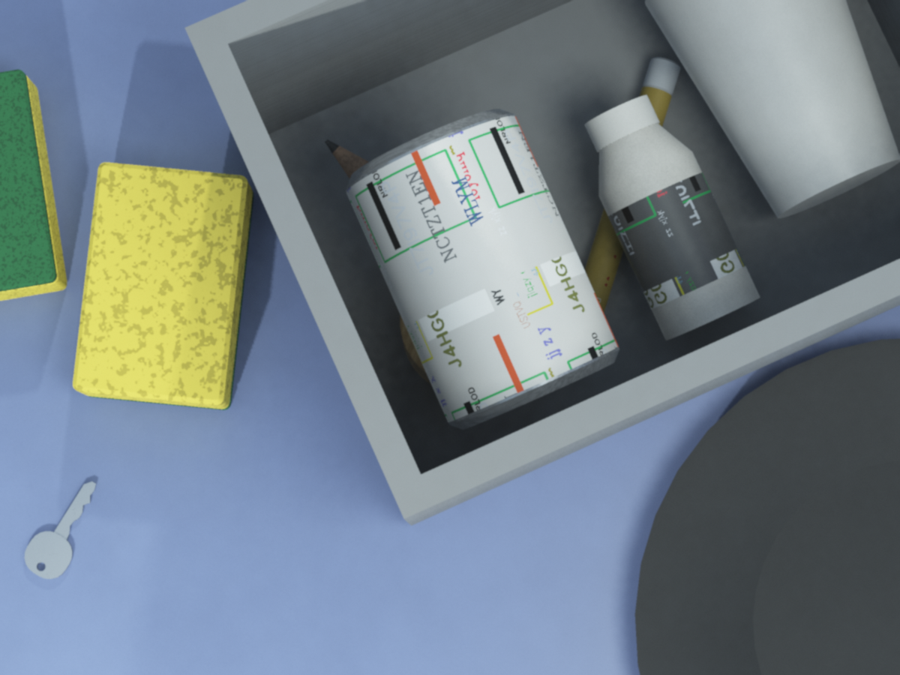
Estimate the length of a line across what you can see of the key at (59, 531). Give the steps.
Actual span ≈ 4.5 cm
Edges: (38, 575), (84, 484)
Span in pixels = √((84 - 38)² + (575 - 484)²) = 102 px
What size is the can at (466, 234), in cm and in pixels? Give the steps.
Actual span ≈ 10.9 cm
Edges: (422, 135), (539, 397)
Span in pixels = √((539 - 422)² + (397 - 135)²) = 287 px
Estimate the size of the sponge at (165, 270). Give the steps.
Actual span ≈ 10.3 cm
Edges: (151, 402), (176, 168)
Span in pixels = √((176 - 151)² + (402 - 168)²) = 235 px
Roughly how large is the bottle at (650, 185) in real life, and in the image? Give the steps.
Actual span ≈ 10.0 cm
Edges: (614, 107), (713, 319)
Span in pixels = √((713 - 614)² + (319 - 107)²) = 234 px
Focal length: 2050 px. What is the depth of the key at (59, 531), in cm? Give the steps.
Distance = focal length · actual span / span in pixels = 2050 · 4.5 / 102 = 90.4 cm
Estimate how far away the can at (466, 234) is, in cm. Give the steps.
Distance = focal length · actual span / span in pixels = 2050 · 10.9 / 287 = 77.9 cm
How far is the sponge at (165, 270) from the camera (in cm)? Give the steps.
Distance = focal length · actual span / span in pixels = 2050 · 10.3 / 235 = 89.9 cm
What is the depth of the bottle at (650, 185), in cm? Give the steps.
Distance = focal length · actual span / span in pixels = 2050 · 10.0 / 234 = 87.6 cm
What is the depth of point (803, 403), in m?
0.906
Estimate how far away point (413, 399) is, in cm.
91.7
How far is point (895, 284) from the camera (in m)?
0.755
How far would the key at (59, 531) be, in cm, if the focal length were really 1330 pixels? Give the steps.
Distance = focal length · actual span / span in pixels = 1330 · 4.5 / 102 = 58.7 cm
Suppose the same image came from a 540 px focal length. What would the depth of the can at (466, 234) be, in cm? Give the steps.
Distance = focal length · actual span / span in pixels = 540 · 10.9 / 287 = 20.5 cm
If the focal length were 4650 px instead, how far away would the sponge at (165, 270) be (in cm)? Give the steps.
Distance = focal length · actual span / span in pixels = 4650 · 10.3 / 235 = 203.8 cm
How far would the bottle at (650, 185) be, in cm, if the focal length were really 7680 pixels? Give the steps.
Distance = focal length · actual span / span in pixels = 7680 · 10.0 / 234 = 328.2 cm
